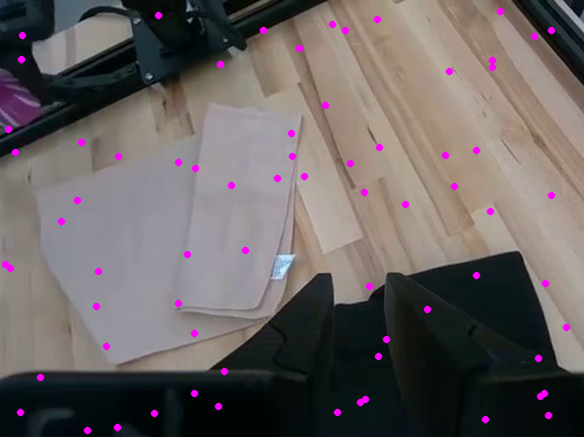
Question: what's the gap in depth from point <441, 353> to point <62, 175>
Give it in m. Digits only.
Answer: 0.444

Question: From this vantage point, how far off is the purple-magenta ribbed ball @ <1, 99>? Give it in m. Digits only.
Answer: 0.394

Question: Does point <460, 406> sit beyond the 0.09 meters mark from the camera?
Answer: no

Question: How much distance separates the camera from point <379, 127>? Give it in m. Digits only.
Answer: 0.404

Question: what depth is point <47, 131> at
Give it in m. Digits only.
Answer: 0.550

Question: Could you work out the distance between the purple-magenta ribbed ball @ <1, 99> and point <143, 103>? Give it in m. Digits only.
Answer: 0.155

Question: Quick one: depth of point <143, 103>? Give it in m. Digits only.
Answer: 0.520

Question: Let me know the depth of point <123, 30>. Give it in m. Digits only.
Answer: 0.588

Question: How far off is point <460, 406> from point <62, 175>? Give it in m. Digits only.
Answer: 0.553

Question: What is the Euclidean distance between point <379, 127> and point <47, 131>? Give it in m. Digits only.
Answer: 0.438

